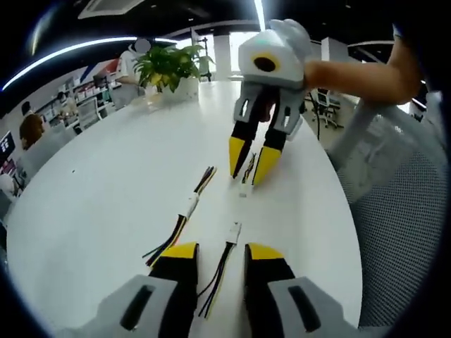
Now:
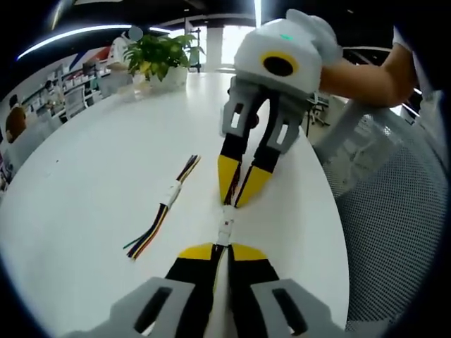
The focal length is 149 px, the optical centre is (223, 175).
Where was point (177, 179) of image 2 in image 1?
[195, 191]
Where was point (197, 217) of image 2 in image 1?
[216, 227]
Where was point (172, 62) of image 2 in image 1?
[182, 73]
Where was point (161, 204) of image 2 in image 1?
[180, 215]
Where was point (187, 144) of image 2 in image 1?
[204, 154]
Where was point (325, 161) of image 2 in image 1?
[341, 165]
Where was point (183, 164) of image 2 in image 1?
[200, 176]
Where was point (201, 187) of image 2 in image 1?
[219, 197]
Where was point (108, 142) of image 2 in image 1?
[124, 154]
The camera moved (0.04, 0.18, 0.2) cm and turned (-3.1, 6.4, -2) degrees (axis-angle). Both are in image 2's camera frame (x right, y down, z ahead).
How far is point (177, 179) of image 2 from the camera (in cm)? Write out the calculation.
In image 1: (195, 191)
Lens distortion: small
Without the rotation = (195, 191) rotated by (3.1, -6.4, 2) degrees = (177, 182)
Shift in y = 182 - 179 = 3 px, too small to triangulate
Depth by eye ≈ 17.5 cm
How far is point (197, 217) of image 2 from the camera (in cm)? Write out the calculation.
In image 1: (216, 227)
Lens distortion: small
Without the rotation = (216, 227) rotated by (3.1, -6.4, 2) degrees = (198, 218)
Shift in x = 198 - 197 = 1 px, too small to triangulate
Depth by eye ≈ 14.6 cm
